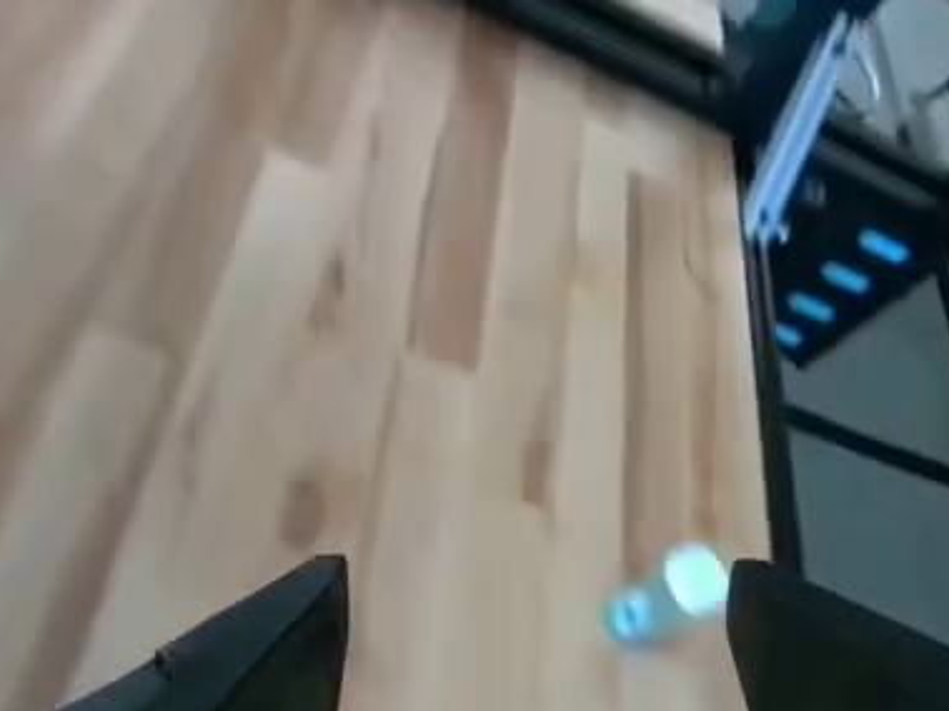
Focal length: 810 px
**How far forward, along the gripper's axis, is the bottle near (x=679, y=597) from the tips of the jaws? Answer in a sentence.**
Depth-wise, along the approach, the bottle near (x=679, y=597) lies in front of the fingers by 0.199 m.

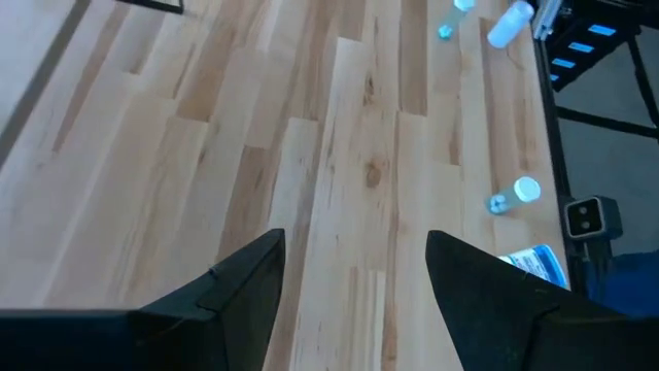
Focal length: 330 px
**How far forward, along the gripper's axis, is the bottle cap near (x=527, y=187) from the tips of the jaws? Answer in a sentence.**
Depth-wise, along the approach, the bottle cap near (x=527, y=187) lies in front of the fingers by 0.239 m.

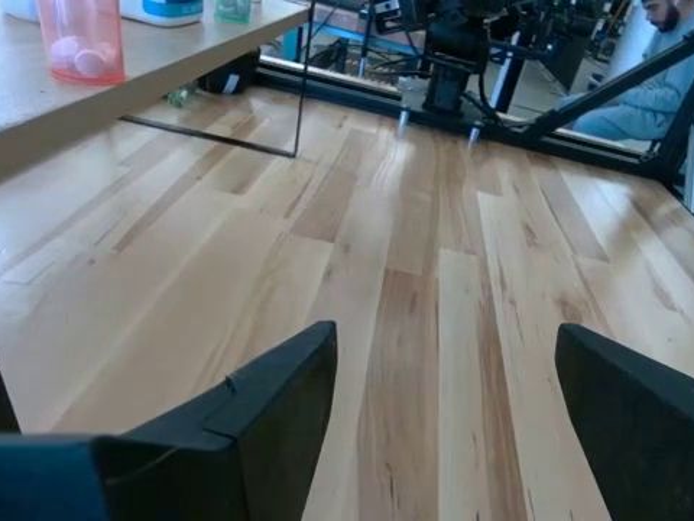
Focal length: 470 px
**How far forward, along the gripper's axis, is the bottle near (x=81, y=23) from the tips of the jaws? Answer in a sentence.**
Depth-wise, along the approach, the bottle near (x=81, y=23) lies in front of the fingers by 0.070 m.

